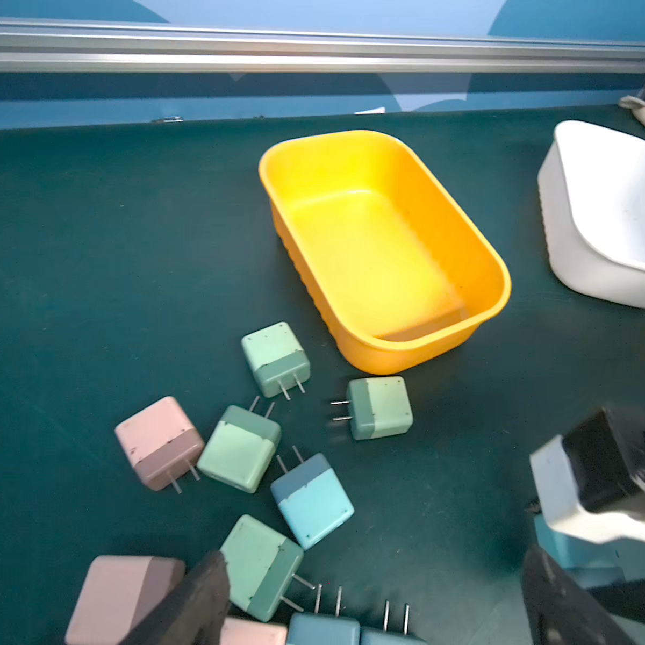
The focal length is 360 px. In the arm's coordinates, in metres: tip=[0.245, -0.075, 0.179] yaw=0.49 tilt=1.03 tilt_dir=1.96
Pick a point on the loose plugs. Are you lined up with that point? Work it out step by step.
Loose plugs: pixel (240, 447)
Spot straight below the gripper: (335, 568)
Gap right in the picture ≈ -0.069 m
Gap up in the picture ≈ 0.064 m
Picture right, in the arm's axes = (cos(yaw), sin(yaw)) = (cos(0.49), sin(0.49)) = (0.882, 0.471)
Picture up, in the arm's axes = (-sin(yaw), cos(yaw)) = (-0.471, 0.882)
Move = gap right × picture right + gap up × picture up = -0.069 × (0.882, 0.471) + 0.064 × (-0.471, 0.882) = (-0.091, 0.024) m
Target = tip + move = (0.245, -0.075) + (-0.091, 0.024) = (0.154, -0.051) m
Distance to move = √((-0.091)² + 0.024²) = 0.094 m
Lined up (within 0.02 m)? 0.094 ≥ 0.02, so no
